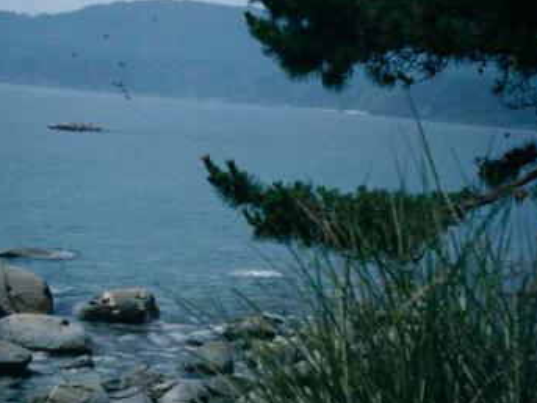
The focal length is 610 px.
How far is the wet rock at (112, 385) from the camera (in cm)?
959.4
